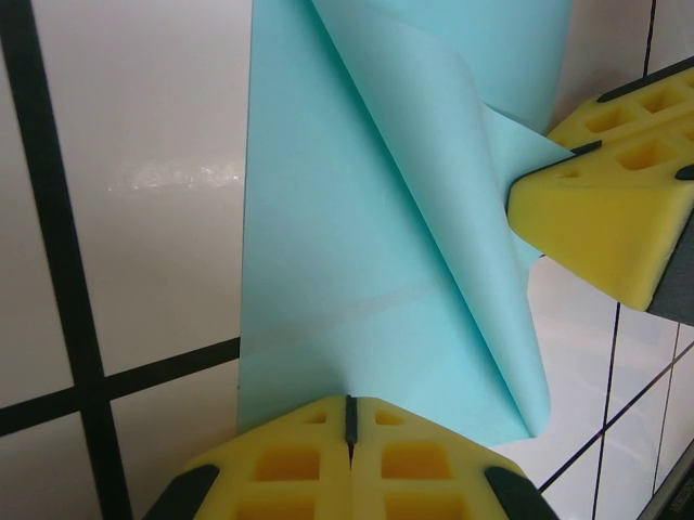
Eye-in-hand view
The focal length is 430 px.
The horizontal and vertical correction to target the teal-blue paper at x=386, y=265 is 0.8 centimeters right and 2.9 centimeters up.
In the pointing direction, the distance still to close between the jaws and the teal-blue paper is 1.7 centimeters.
